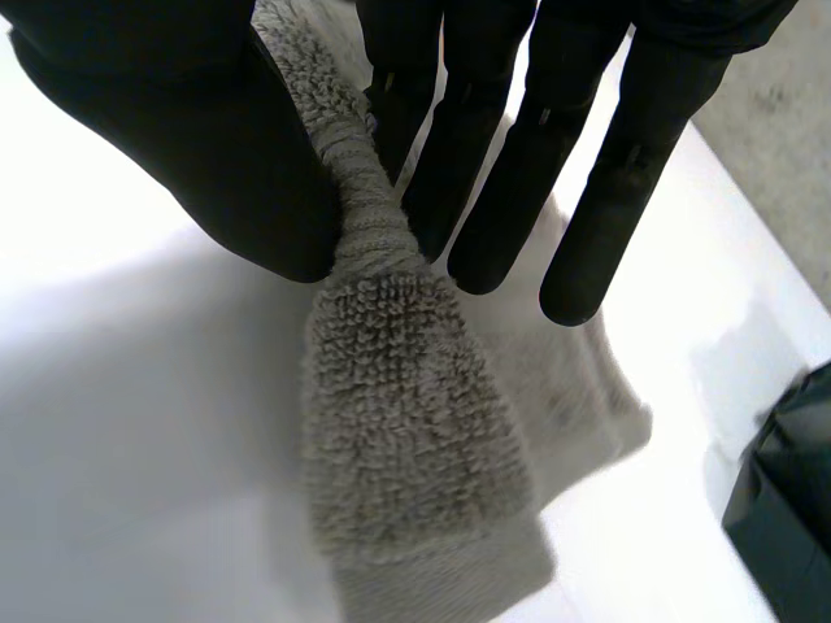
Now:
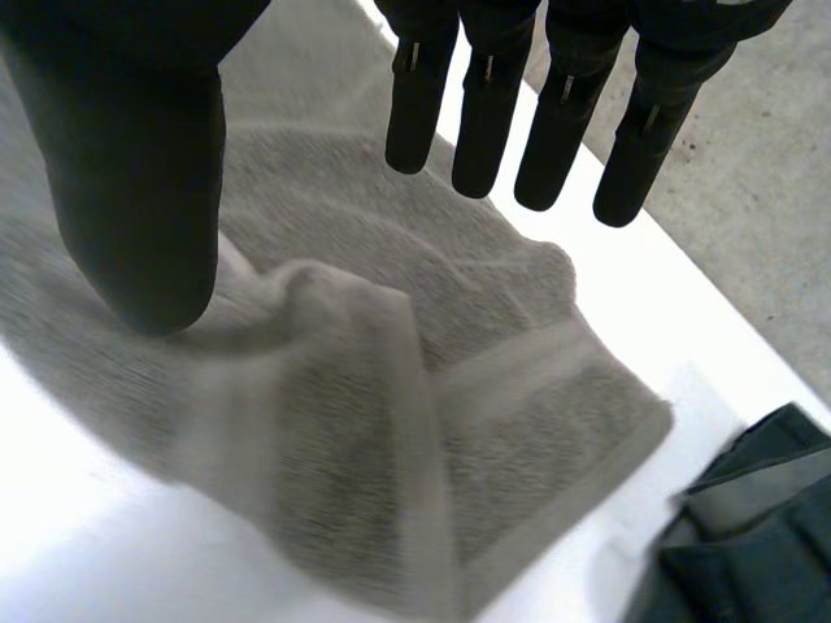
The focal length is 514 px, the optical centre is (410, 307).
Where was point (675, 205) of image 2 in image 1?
[750, 157]
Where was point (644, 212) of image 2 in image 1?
[716, 162]
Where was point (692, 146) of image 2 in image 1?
[780, 95]
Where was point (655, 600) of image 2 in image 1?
[756, 496]
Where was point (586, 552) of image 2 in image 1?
[698, 450]
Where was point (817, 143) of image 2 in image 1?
out of view
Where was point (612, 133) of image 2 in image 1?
hidden
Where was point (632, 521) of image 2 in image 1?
[730, 431]
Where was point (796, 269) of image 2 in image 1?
out of view
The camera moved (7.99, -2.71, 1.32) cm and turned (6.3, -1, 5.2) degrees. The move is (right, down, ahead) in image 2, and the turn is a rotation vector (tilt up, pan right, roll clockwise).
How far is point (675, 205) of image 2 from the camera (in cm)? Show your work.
In image 1: (750, 157)
Lens distortion: small
Corrected for the turn = (750, 157) rotated by (-6.3, 1, -5.2) degrees = (741, 186)
Disparity in x = 741 - 675 = 66 px
Pixels from centre = 741 - 410 = 331 px
Depth = (focal length · move right - pixels from centre · move ahead) / disparity = (514 · 7.99 - 331 · 1.32) / 66 = (4106.86 - 436.92) / 66 = 3669.94 / 66 = 55.6 cm
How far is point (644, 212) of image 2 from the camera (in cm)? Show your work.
In image 1: (716, 162)
Lens distortion: small
Corrected for the turn = (716, 162) rotated by (-6.3, 1, -5.2) degrees = (708, 193)
Disparity in x = 708 - 644 = 64 px
Pixels from centre = 708 - 410 = 298 px
Depth = (focal length · move right - pixels from centre · move ahead) / disparity = (514 · 7.99 - 298 · 1.32) / 64 = (4106.86 - 393.36) / 64 = 3713.5 / 64 = 58.0 cm
